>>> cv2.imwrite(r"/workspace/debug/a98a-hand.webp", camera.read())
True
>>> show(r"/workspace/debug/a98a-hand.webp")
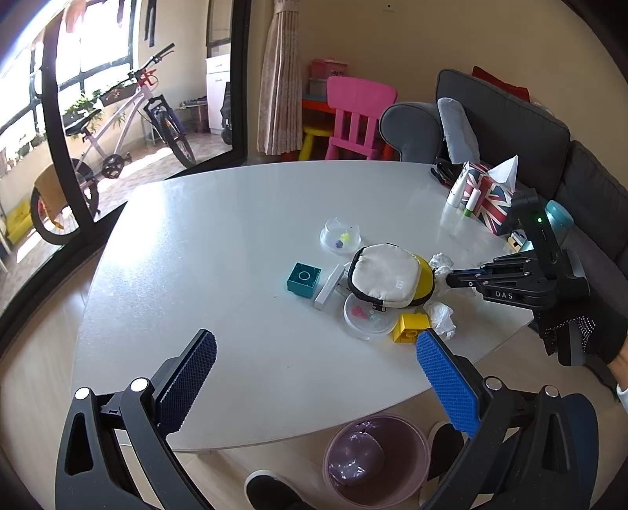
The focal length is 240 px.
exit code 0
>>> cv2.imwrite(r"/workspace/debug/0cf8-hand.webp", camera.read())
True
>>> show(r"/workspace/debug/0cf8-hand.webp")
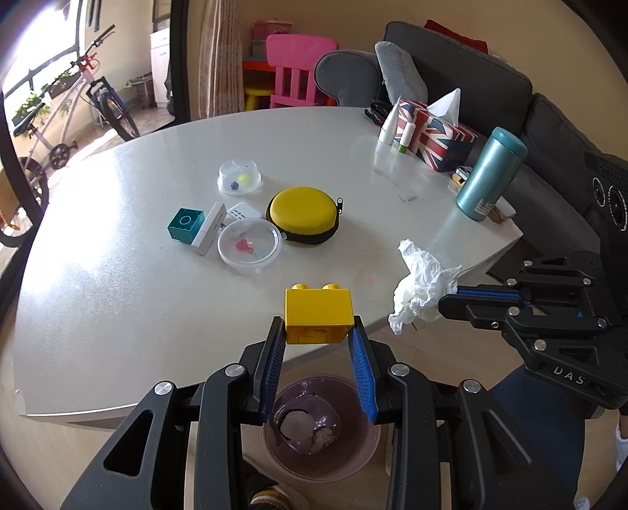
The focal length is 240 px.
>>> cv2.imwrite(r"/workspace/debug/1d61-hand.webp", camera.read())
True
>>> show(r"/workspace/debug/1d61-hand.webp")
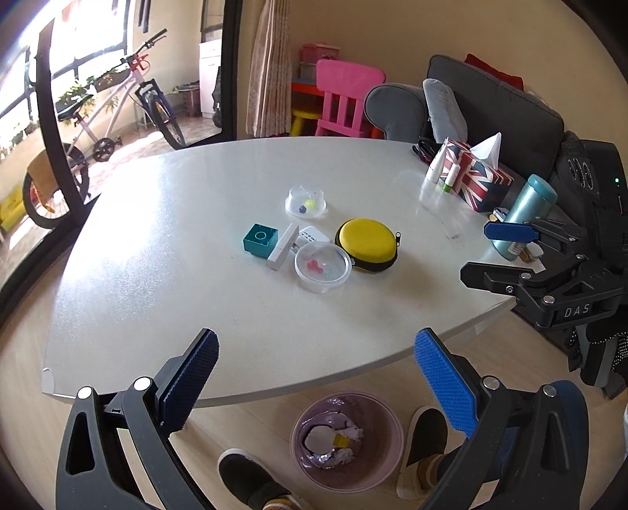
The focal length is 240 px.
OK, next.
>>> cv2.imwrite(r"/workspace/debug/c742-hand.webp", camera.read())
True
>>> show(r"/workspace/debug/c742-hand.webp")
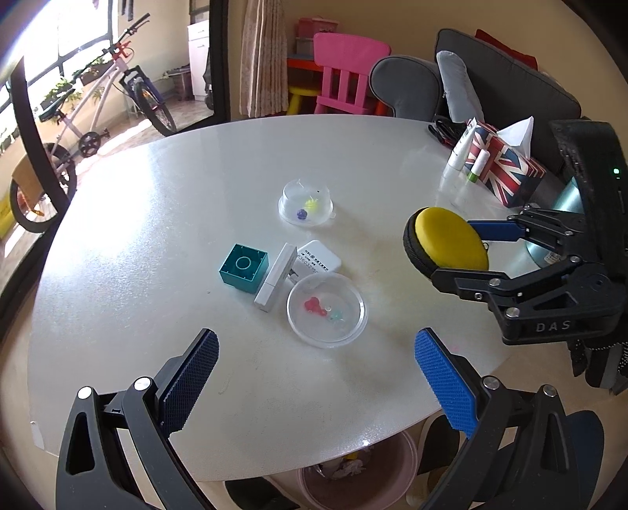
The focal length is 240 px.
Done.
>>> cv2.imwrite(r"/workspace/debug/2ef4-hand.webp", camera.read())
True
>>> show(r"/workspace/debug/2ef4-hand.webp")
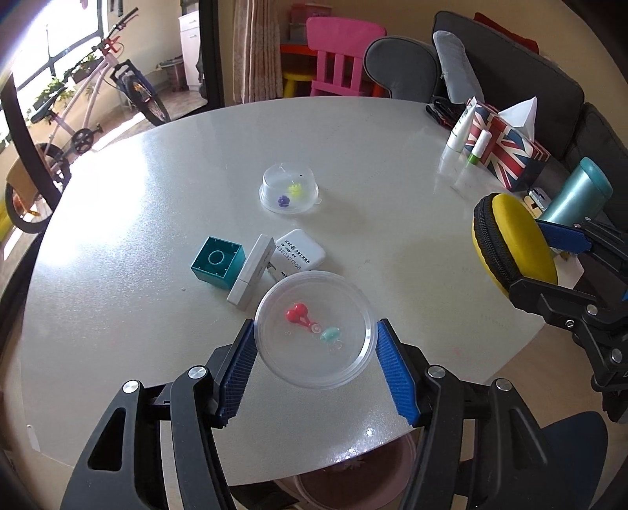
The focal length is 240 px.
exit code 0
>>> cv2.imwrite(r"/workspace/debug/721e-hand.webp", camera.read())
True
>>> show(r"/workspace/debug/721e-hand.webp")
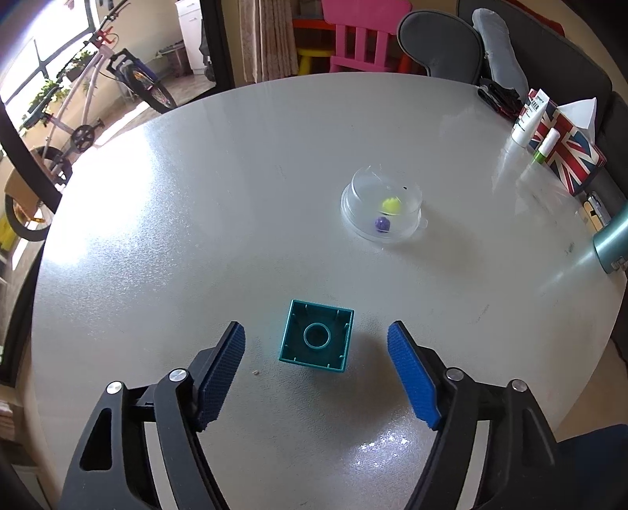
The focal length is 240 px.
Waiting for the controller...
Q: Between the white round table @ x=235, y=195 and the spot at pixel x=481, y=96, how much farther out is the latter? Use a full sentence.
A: From the camera, the spot at pixel x=481, y=96 is more distant than the white round table @ x=235, y=195 by 12.6 cm.
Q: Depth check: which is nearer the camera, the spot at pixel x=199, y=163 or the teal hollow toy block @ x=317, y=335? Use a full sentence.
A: Between the spot at pixel x=199, y=163 and the teal hollow toy block @ x=317, y=335, the lens is nearest to the teal hollow toy block @ x=317, y=335.
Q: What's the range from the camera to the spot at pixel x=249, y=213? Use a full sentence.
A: The spot at pixel x=249, y=213 lies at roughly 17.4 cm from the camera.
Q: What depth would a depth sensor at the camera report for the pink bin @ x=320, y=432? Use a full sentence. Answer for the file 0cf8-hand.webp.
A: The estimated depth of the pink bin @ x=320, y=432 from the camera is 48.6 cm.
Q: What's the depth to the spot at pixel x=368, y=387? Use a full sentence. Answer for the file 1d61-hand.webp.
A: The photo places the spot at pixel x=368, y=387 at a depth of 61.5 cm.
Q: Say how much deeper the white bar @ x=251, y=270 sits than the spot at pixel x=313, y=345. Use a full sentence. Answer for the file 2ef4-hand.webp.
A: Behind the spot at pixel x=313, y=345, at a greater camera distance, sits the white bar @ x=251, y=270, by 5.5 cm.
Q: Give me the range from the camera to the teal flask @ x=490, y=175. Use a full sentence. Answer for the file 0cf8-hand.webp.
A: Relative to the camera, the teal flask @ x=490, y=175 sits at a depth of 27.7 cm.
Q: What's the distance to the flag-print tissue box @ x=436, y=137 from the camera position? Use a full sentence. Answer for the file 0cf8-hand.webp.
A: From where the picture was taken, the flag-print tissue box @ x=436, y=137 is about 38.2 cm away.
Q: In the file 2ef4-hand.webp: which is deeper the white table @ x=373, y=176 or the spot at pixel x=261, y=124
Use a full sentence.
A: Of the white table @ x=373, y=176 and the spot at pixel x=261, y=124, the one with the larger depth is the spot at pixel x=261, y=124.
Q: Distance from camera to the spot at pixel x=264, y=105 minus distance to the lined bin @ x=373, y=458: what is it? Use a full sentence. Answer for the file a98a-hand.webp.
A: The spot at pixel x=264, y=105 sits deeper in the scene than the lined bin @ x=373, y=458, by 70.1 cm.
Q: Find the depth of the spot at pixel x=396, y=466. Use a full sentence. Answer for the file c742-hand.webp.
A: Relative to the camera, the spot at pixel x=396, y=466 sits at a depth of 34.3 cm.
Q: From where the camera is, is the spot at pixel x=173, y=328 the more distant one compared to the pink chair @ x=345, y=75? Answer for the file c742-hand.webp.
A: nope
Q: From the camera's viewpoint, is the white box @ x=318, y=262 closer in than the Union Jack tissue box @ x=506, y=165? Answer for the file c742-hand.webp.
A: yep
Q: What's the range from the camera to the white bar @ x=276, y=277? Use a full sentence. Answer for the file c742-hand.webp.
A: Along the camera's viewing axis, the white bar @ x=276, y=277 is 18.7 cm out.
